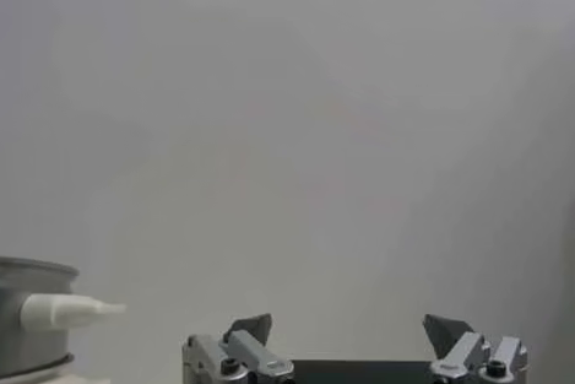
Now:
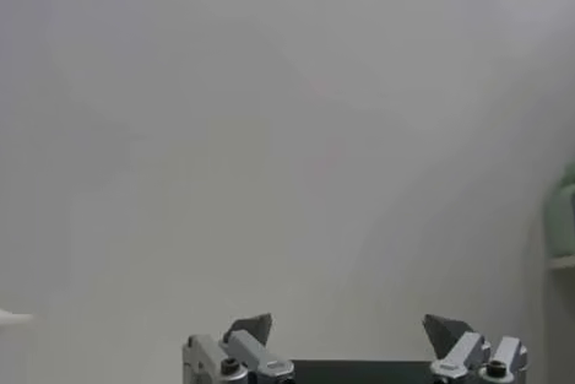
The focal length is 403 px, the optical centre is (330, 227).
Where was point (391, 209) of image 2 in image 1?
[430, 197]
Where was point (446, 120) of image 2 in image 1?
[482, 107]
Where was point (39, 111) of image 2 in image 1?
[100, 121]
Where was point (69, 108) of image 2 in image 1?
[126, 117]
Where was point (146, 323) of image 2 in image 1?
[205, 313]
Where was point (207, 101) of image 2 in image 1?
[250, 102]
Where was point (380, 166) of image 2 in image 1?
[418, 156]
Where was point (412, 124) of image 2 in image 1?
[448, 113]
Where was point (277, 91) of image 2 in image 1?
[315, 89]
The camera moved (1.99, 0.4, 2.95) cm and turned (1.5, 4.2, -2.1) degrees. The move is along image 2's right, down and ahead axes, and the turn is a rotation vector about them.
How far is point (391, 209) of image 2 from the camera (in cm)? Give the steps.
In image 1: (430, 197)
Lens distortion: small
With the camera's turn undone = (430, 197) rotated by (-1.5, -4.2, 2.1) degrees = (400, 211)
Shift in x = 400 - 391 = 9 px, too small to triangulate
Estimated depth ~ 68.6 cm
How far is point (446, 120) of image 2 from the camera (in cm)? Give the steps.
In image 1: (482, 107)
Lens distortion: small
With the camera's turn undone = (482, 107) rotated by (-1.5, -4.2, 2.1) degrees = (452, 126)
Shift in x = 452 - 446 = 6 px, too small to triangulate
Estimated depth ~ 73.5 cm
